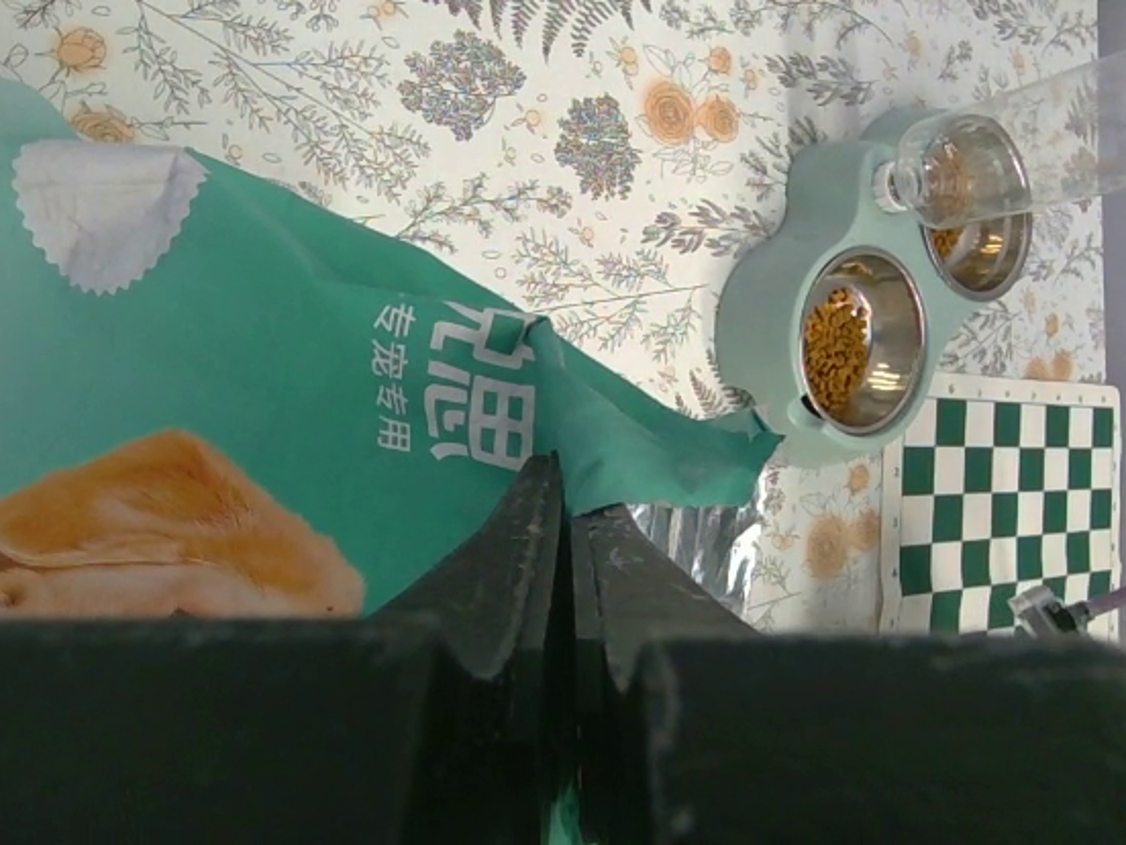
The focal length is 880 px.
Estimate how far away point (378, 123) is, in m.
0.448
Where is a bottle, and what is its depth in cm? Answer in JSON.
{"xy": [1073, 135], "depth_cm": 46.9}
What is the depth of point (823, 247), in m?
0.549
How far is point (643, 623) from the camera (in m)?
0.079
